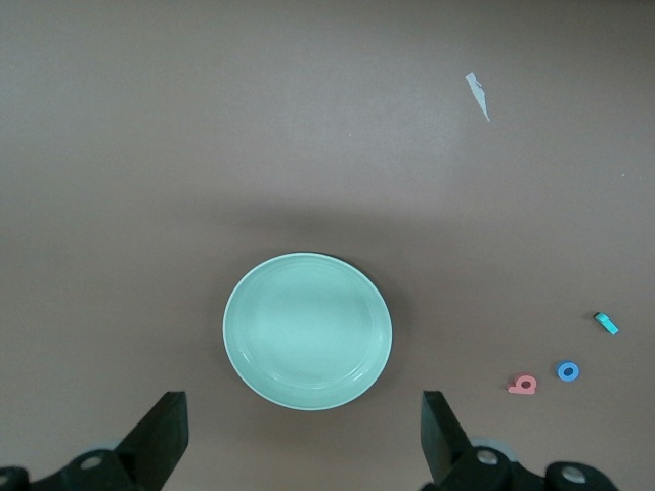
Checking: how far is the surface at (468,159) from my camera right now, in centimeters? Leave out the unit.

43.4

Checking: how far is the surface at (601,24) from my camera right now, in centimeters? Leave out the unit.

39.8

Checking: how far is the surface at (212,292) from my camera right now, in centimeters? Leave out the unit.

48.5

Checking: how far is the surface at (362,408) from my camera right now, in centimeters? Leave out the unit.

50.6

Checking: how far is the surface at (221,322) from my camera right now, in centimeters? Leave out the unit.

49.3

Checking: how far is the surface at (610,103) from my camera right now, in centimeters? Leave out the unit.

41.3

